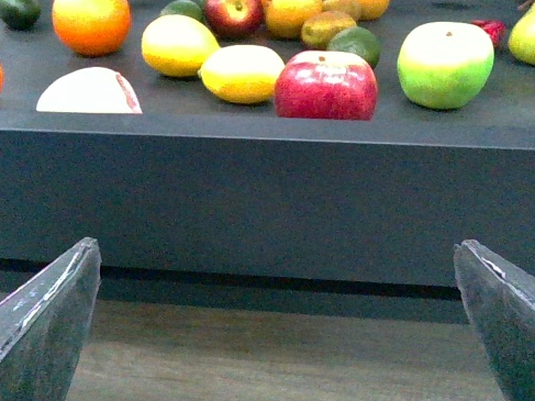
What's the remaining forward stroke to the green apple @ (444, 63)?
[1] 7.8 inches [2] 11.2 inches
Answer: 2
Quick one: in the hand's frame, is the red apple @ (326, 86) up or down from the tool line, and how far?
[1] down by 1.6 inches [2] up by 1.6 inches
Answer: 1
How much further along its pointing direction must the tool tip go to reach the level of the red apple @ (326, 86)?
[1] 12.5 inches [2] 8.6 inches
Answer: 2
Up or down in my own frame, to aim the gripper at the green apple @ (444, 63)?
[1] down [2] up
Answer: 1
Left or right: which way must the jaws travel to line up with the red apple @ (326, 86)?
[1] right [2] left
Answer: 1
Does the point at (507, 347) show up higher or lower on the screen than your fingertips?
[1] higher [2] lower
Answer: 2
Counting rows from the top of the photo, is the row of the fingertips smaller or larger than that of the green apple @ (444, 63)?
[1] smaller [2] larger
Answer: 2
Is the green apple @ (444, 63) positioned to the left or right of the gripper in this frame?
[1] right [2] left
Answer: 1
